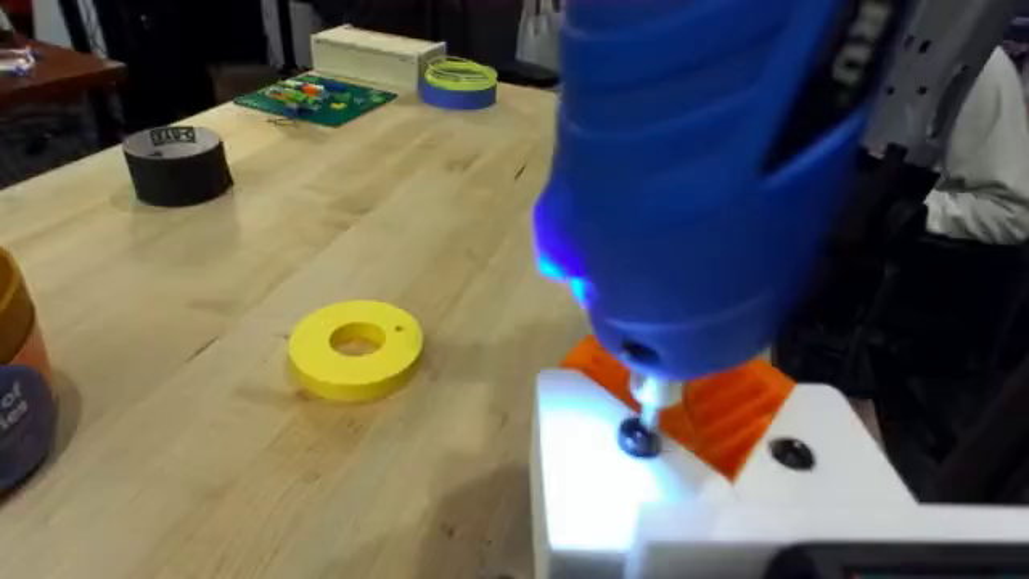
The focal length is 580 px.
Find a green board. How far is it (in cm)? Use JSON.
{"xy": [356, 98], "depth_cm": 84.5}
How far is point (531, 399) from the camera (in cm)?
39.1
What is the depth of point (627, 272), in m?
0.09
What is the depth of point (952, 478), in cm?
26.3
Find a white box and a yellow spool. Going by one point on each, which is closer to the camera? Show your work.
White box: pixel (383, 58), depth ≈ 90.4 cm
Yellow spool: pixel (348, 378), depth ≈ 37.0 cm
Compare the depths: 37.0 < 90.4
Closer: yellow spool
